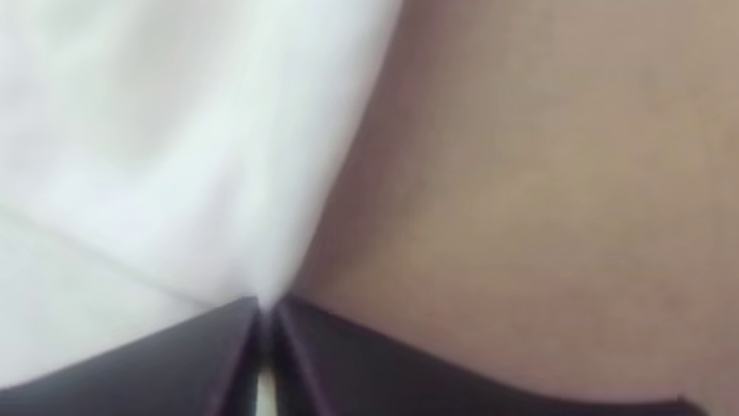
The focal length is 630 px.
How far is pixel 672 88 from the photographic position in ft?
0.346

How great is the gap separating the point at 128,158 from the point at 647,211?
103 millimetres

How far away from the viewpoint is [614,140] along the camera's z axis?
0.355 feet

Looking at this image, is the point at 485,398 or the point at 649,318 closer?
the point at 485,398

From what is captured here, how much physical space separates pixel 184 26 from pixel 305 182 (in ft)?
0.129

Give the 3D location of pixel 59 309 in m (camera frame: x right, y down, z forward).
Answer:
(-0.070, 0.025, 0.128)

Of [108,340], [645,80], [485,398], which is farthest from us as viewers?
[108,340]

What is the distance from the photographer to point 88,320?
0.419 ft

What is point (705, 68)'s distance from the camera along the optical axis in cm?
10.4

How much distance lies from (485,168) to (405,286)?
0.087 feet

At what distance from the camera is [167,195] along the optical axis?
0.394ft

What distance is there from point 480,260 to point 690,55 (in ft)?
0.183

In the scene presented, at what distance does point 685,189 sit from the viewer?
4.24 inches

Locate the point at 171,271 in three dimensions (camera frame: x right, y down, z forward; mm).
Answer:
(-40, 13, 122)

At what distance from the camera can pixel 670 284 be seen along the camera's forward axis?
110 millimetres

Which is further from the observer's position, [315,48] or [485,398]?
[315,48]

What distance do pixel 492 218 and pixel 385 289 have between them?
2.4 cm

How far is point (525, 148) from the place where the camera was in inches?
4.36

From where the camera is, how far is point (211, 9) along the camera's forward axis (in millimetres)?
114

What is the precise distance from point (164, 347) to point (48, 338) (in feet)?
0.253

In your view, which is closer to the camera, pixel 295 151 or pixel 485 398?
pixel 485 398

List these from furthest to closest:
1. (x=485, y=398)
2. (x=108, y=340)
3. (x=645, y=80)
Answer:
(x=108, y=340), (x=645, y=80), (x=485, y=398)

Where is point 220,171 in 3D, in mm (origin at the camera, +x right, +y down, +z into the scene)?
(-29, -7, 118)
